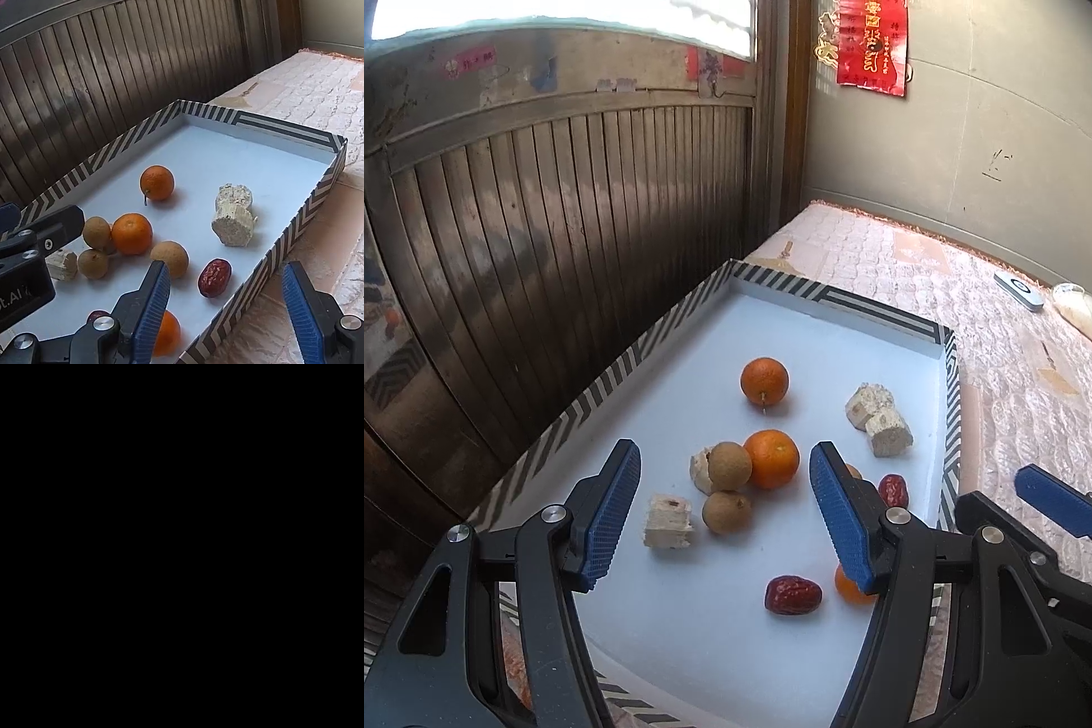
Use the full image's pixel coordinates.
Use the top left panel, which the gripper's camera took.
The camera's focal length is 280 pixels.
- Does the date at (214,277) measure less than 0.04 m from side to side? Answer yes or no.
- yes
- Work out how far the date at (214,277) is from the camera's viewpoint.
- The depth is 18.0 cm.
